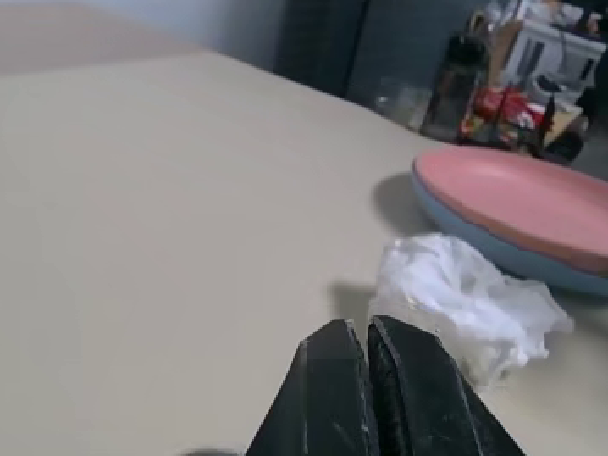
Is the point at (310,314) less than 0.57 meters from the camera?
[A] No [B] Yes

[B] Yes

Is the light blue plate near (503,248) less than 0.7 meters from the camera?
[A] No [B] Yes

[B] Yes

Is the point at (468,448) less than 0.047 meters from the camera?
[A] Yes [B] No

[B] No

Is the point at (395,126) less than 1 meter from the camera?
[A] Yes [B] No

[A] Yes

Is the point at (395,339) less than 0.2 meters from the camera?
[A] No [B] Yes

[B] Yes

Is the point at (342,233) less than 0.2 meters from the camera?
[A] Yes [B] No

[B] No

